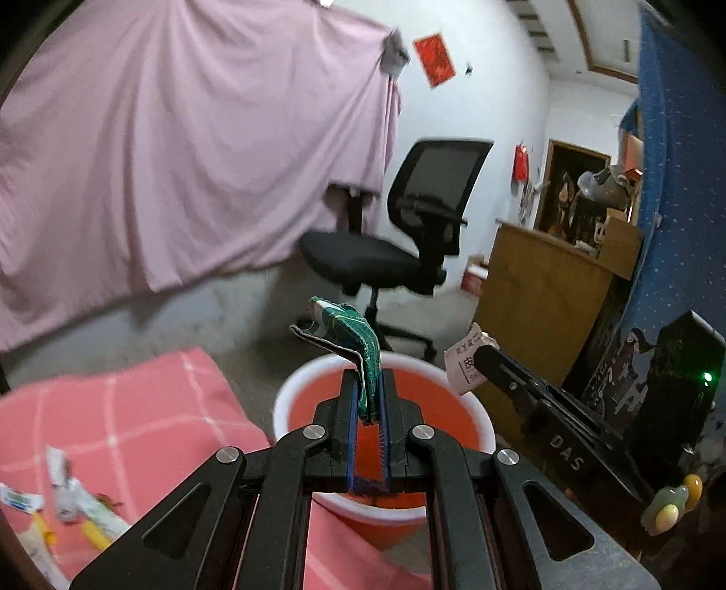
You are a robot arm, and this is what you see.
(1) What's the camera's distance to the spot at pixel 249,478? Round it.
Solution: 0.06 m.
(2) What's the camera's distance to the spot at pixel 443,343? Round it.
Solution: 1.44 m.
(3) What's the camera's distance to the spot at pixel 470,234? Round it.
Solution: 2.07 m.
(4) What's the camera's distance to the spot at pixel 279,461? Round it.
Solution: 0.06 m.
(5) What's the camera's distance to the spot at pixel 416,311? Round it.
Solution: 1.75 m.
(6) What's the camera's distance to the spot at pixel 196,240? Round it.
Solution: 0.78 m.
